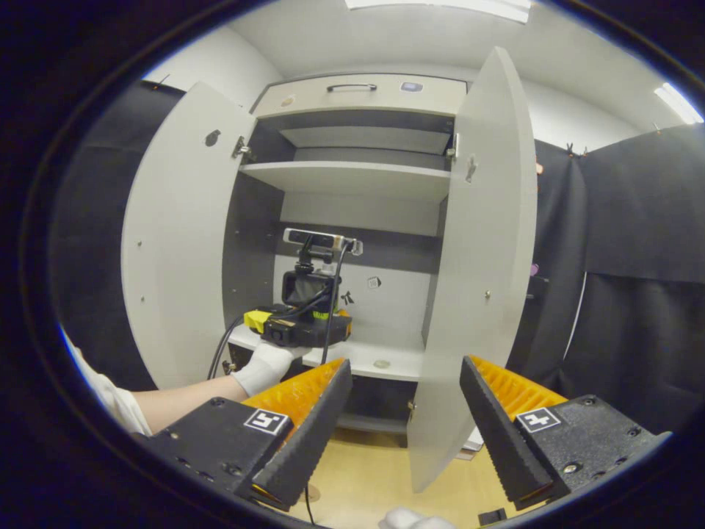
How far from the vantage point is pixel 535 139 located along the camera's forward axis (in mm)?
651

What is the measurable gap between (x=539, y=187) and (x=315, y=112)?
86.0 centimetres

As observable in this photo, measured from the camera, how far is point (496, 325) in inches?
5.43

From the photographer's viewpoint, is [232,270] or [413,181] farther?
[232,270]

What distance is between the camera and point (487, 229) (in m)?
0.180

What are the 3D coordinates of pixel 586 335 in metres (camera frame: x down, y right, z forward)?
(0.345, 0.957, 0.569)

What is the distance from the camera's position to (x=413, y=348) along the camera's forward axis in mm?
512

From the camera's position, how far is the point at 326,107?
0.383 m

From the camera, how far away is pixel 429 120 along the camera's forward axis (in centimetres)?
38.1

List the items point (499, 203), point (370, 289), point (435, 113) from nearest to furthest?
point (499, 203)
point (435, 113)
point (370, 289)

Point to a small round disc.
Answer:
[382,363]

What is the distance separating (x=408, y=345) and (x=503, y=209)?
1.543 ft

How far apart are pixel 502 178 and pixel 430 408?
1.152 ft

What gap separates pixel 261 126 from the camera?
1.430ft

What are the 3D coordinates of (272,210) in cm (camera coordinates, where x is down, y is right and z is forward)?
(-16.6, -22.5, 61.1)

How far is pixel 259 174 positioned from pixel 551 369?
1370 mm

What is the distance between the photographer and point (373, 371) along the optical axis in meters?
0.401

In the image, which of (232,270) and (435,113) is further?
(232,270)
